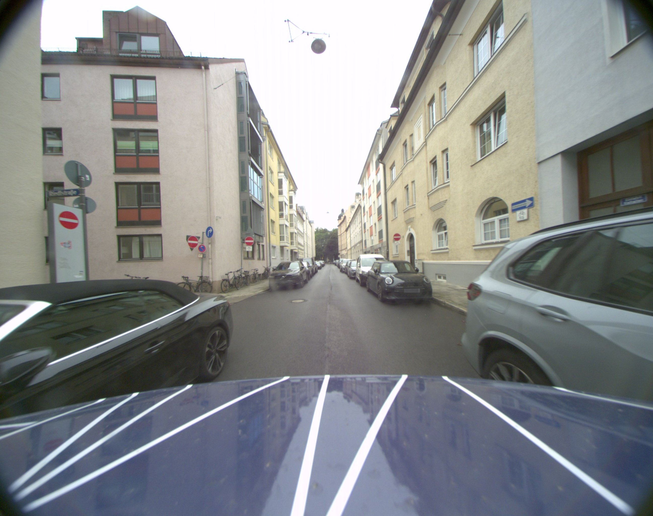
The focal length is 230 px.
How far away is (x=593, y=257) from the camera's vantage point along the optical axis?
57.5 inches

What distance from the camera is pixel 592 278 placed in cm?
144

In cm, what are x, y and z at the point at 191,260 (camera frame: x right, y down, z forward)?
(-692, 1, 1164)

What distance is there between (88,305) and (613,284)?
12.4 feet

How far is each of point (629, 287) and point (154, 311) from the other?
12.0ft

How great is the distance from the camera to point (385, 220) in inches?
932

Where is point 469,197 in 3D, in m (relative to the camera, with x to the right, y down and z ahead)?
(5.78, -2.57, 9.35)

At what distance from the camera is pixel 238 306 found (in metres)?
8.78

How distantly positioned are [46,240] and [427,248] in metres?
14.7

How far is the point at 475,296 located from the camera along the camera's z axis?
2.48 meters

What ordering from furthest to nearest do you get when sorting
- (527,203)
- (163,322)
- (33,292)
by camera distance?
(527,203), (33,292), (163,322)

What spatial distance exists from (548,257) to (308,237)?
60.2 metres

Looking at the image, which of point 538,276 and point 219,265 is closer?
point 538,276

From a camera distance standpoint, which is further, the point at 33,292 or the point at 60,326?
the point at 33,292

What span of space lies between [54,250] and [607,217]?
11998 millimetres

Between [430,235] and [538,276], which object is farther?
[430,235]

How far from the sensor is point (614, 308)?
1.22m

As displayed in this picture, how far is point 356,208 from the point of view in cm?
5036

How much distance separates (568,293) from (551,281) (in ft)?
0.40

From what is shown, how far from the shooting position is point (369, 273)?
33.3 feet

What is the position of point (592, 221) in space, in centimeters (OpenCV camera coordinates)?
(623, -92, 540)

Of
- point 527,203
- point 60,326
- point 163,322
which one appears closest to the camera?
point 60,326

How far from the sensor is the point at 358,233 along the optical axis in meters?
46.6
